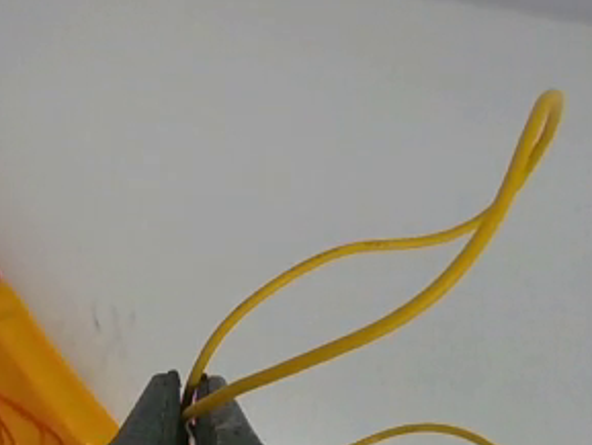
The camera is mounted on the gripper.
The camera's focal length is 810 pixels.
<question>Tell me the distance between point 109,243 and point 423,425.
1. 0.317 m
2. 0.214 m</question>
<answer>2</answer>
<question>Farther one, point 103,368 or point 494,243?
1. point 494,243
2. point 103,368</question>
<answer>1</answer>
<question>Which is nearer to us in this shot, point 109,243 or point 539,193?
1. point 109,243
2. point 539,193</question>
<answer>1</answer>
